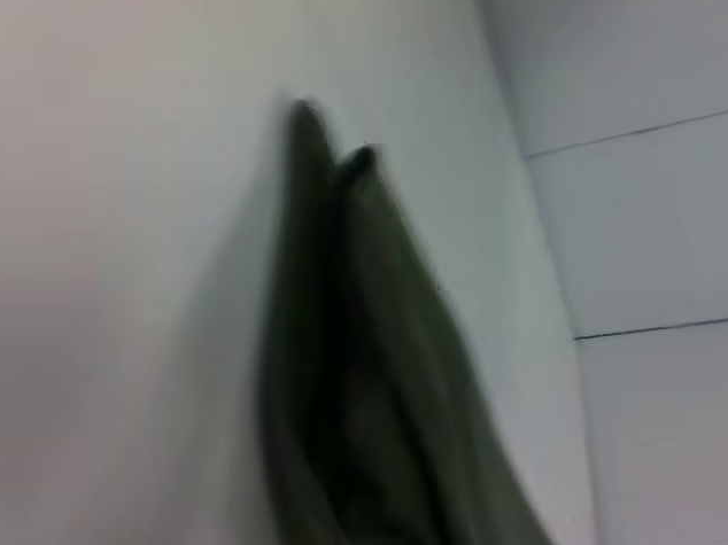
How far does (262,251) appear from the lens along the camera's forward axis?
23.7 cm

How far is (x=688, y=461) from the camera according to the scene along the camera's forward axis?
100.8cm

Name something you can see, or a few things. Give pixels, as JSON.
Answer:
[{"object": "shirt", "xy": [364, 387]}]

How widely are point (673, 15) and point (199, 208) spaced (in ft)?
2.716

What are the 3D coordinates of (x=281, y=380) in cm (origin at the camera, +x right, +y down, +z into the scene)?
(-2.6, 3.5, 22.5)

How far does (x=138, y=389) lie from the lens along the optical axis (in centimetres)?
16.6

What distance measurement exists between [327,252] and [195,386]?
96 mm

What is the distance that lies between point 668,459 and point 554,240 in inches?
14.07

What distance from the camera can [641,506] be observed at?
3.248 feet

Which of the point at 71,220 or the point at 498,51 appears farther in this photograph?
the point at 498,51

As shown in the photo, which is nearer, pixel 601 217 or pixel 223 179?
pixel 223 179

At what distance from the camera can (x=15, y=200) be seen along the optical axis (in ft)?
0.472

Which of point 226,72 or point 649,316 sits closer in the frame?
point 226,72

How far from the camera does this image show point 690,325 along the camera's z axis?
1.149 meters

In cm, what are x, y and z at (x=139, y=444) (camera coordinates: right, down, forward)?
(-5.2, 4.0, 16.3)

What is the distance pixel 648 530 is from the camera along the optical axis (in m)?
0.964

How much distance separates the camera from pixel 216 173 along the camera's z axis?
0.219m

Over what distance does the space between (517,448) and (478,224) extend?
0.188 m
